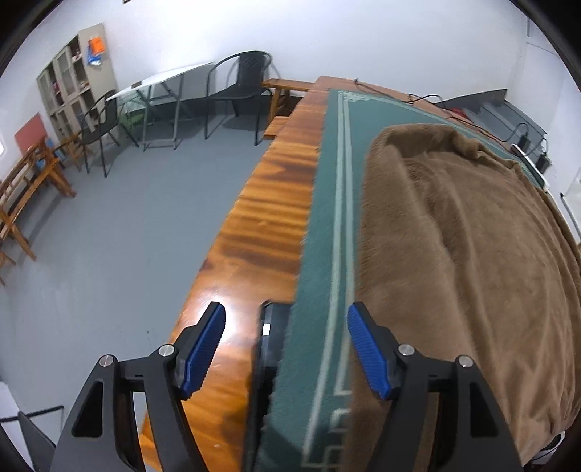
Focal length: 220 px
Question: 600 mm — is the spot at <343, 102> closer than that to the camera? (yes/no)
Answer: yes

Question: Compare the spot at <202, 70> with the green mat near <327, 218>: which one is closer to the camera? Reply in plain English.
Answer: Should be the green mat near <327, 218>.

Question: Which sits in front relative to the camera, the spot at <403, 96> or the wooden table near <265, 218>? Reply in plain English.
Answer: The wooden table near <265, 218> is closer.

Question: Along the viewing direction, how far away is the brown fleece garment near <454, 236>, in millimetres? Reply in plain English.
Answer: Roughly 170 mm.

